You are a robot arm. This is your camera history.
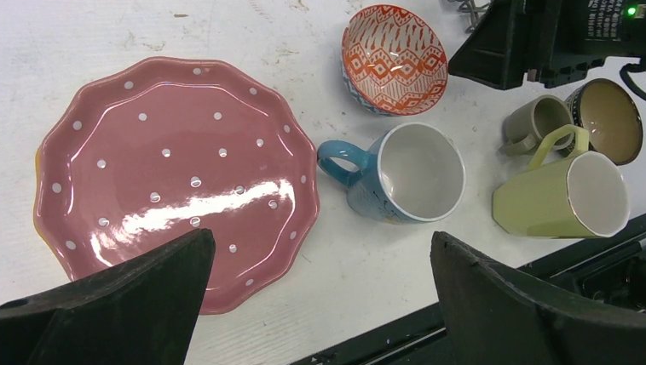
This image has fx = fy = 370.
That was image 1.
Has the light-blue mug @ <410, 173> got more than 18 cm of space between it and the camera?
yep

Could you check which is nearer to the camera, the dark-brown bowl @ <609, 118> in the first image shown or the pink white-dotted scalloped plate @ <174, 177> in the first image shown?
The pink white-dotted scalloped plate sits closer.

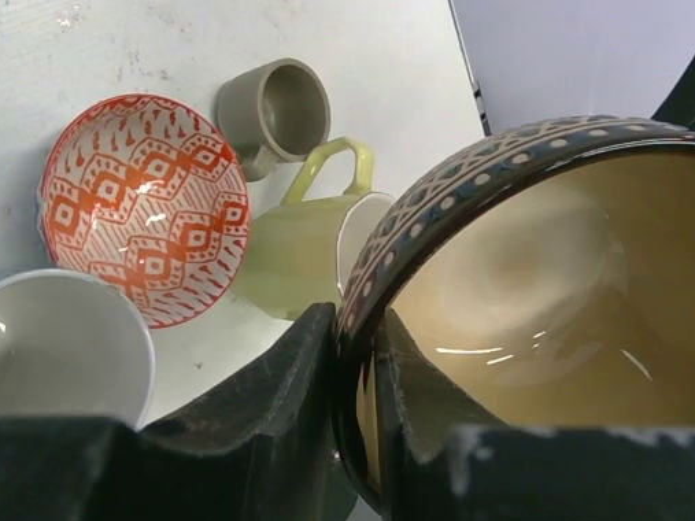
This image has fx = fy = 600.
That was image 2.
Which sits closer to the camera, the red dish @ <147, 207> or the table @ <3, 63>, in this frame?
The table, it seems.

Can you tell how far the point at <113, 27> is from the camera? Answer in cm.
The camera is 34.5 cm from the point at <113, 27>.

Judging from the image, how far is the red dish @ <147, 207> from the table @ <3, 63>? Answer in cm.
That's roughly 10.1 cm.

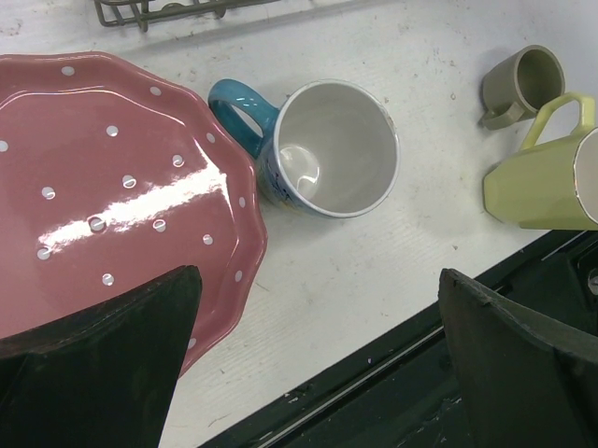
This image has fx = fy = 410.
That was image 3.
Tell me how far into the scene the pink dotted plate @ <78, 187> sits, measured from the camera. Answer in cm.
The pink dotted plate @ <78, 187> sits about 24.4 cm away.

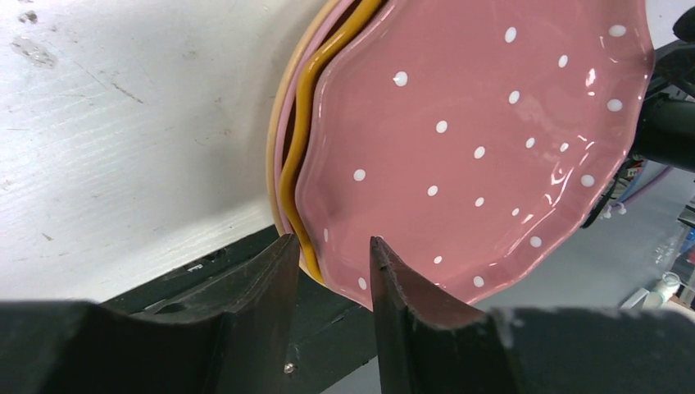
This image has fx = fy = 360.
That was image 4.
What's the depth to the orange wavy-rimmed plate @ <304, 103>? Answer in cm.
The orange wavy-rimmed plate @ <304, 103> sits about 13.2 cm away.

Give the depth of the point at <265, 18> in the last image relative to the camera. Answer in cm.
Close to 15.4 cm.

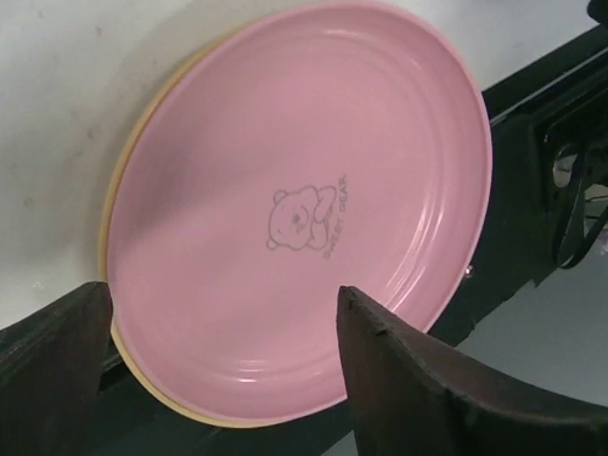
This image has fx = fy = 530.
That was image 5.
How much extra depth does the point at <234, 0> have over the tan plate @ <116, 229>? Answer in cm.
The point at <234, 0> is 3.3 cm farther back.

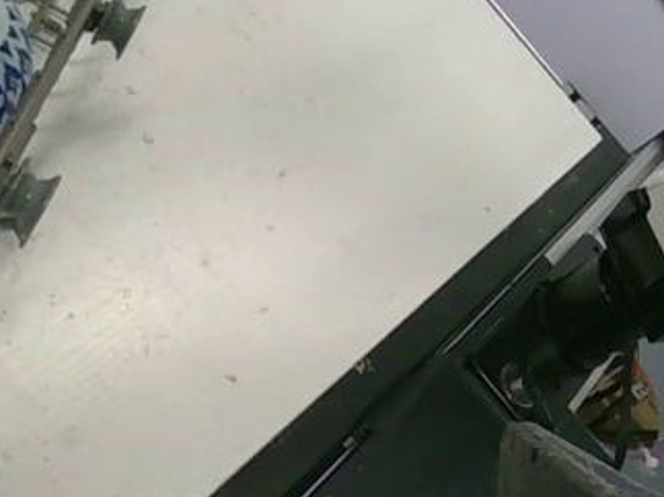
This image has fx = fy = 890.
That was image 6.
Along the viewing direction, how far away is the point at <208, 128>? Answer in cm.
Depth: 54.7 cm.

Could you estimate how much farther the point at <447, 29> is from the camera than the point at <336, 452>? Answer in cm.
That's about 26.9 cm.

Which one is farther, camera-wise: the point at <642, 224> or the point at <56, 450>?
The point at <642, 224>.

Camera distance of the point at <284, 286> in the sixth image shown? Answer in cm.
Maybe 51.7 cm.

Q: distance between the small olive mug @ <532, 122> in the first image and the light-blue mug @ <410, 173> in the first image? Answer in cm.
I get 17.4 cm.

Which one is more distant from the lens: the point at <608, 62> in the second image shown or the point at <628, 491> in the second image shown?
Farther: the point at <608, 62> in the second image shown

